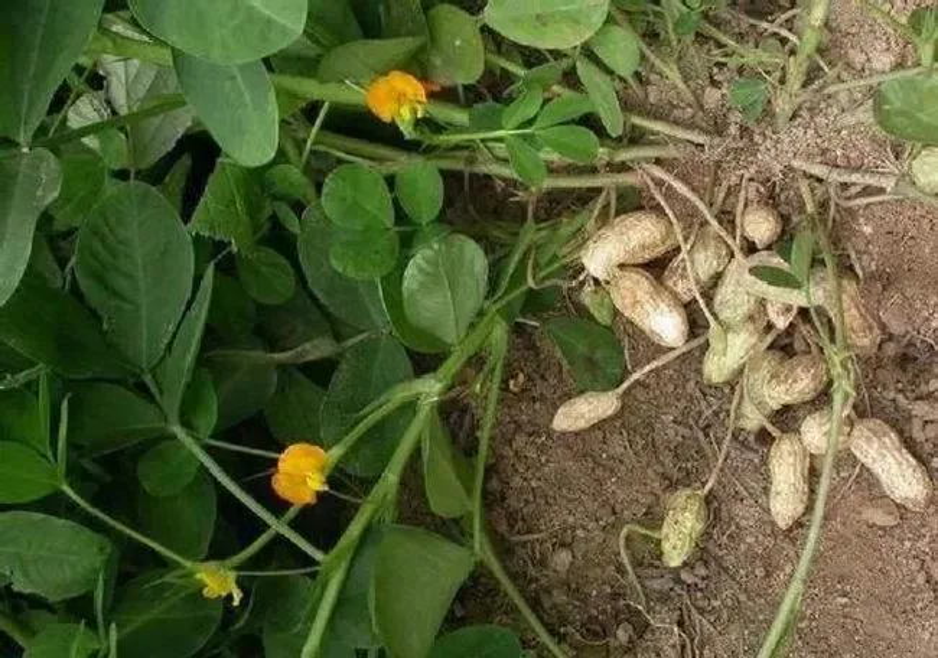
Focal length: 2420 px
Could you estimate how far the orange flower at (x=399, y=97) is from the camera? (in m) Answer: 0.721 m
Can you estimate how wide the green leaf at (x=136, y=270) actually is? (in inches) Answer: 1.4 in
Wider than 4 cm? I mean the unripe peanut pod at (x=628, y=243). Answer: No
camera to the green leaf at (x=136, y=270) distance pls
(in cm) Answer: 74.4 cm
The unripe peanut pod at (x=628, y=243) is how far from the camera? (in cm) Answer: 76.5 cm
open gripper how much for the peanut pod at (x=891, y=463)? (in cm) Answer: 1.2 cm
